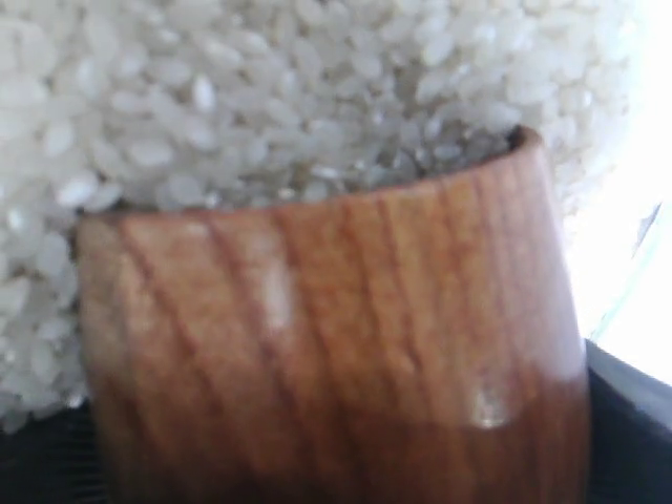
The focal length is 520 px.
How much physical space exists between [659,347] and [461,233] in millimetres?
234

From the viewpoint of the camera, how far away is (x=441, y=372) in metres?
0.063

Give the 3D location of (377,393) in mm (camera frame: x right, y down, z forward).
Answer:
(5, 19, 61)

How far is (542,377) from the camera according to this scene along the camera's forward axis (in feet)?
0.233

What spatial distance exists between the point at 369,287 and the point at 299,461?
0.072ft

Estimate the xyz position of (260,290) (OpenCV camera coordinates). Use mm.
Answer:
(-8, 7, 59)

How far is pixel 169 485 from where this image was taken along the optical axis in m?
0.064

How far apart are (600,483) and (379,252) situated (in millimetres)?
56

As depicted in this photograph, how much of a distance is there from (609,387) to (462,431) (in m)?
0.030

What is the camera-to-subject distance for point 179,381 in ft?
0.199

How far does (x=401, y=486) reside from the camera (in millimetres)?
62

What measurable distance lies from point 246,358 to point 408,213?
25 millimetres

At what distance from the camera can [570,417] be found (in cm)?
7.6

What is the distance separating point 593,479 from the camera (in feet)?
0.271

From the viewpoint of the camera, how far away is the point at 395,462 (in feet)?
0.204

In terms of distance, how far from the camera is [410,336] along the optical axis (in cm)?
6.2

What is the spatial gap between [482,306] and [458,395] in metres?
0.011

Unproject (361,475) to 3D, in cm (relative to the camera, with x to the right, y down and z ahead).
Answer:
(0.3, 2.9, 6.2)
